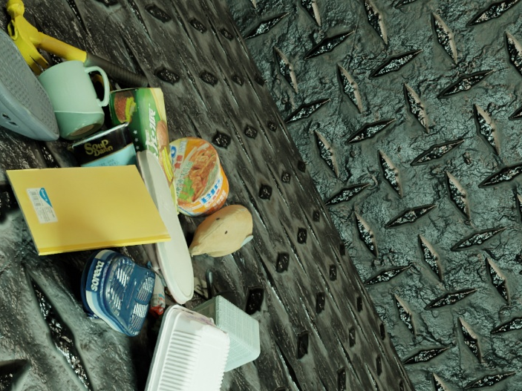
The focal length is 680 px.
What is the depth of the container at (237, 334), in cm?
124.7
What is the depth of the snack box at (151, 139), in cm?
121.9
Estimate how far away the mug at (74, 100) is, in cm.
110.9
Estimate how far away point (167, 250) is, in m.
1.040
